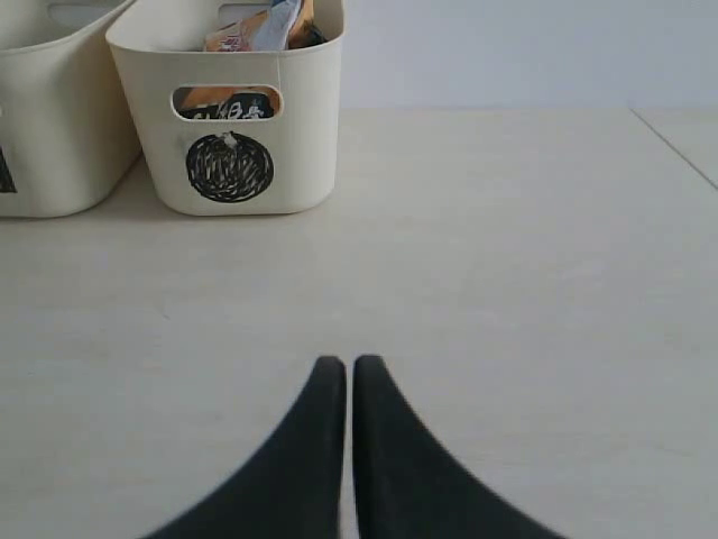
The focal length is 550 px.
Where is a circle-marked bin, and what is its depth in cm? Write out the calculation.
Pixel: (270, 165)
Endpoints: (130, 107), (338, 107)
Size in pixels = 338 - 130 = 208 px
Physical size ≈ 15.7 cm
Distance = focal length · physical size / size in pixels = 550 · 15.7 / 208 = 41.5 cm
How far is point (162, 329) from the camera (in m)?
0.368
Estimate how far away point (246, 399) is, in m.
0.323
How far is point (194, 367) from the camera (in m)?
0.342
